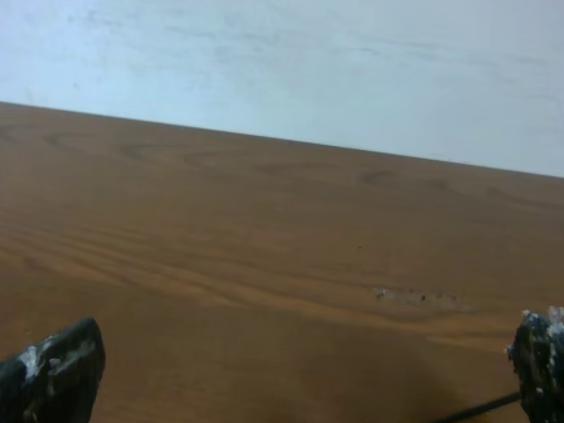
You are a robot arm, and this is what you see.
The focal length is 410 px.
How much farther off is the spot at (282, 135) than the spot at (259, 310)? I need it in mm.
Answer:
291 millimetres.
How much farther off is the spot at (287, 286) than the spot at (409, 379)? I need it in mm.
Answer:
74 millimetres.
How much farther off is the spot at (146, 124) than the spot at (100, 202)? I need it in mm.
Answer:
190 millimetres.
